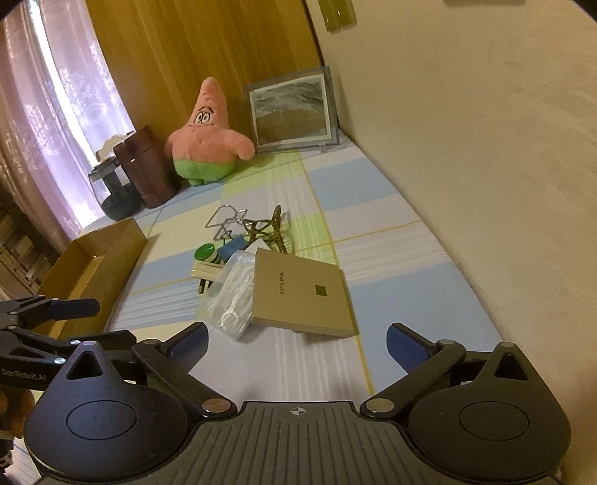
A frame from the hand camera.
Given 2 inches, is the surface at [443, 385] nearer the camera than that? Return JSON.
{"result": false}

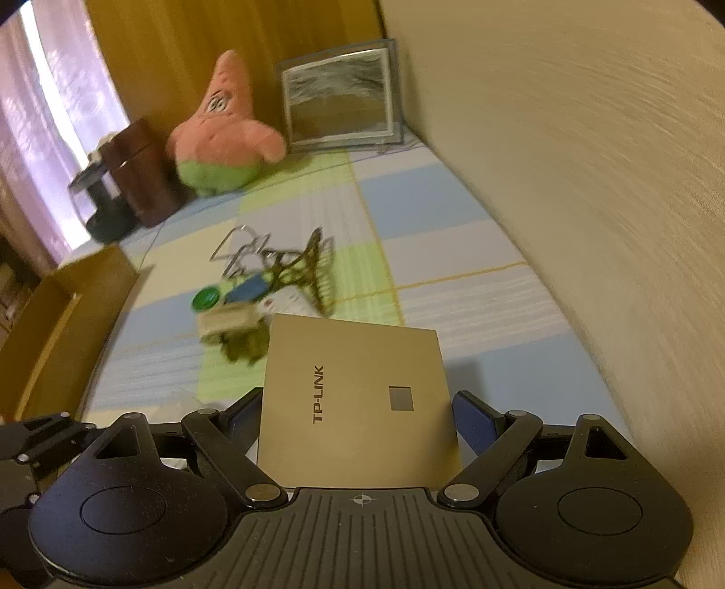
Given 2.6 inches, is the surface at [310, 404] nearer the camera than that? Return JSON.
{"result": false}

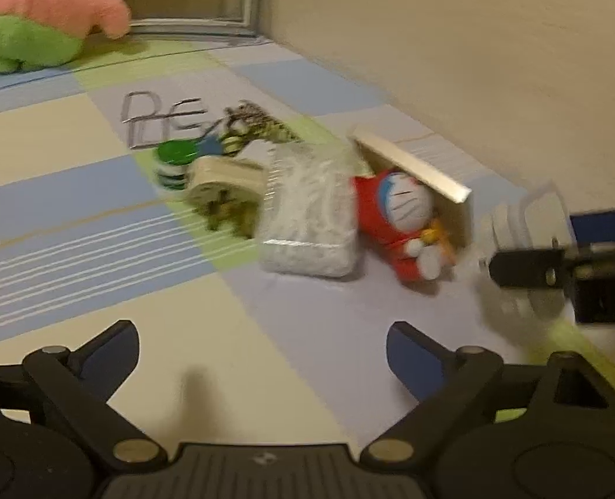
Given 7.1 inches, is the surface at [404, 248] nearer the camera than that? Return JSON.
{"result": false}

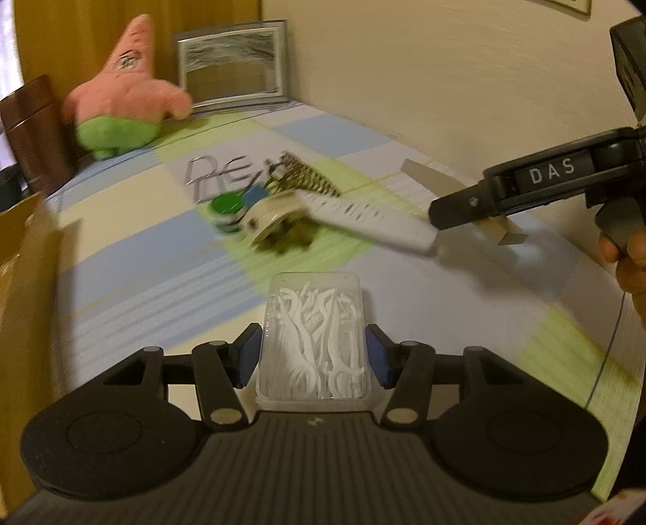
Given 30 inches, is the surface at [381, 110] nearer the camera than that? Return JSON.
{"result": true}

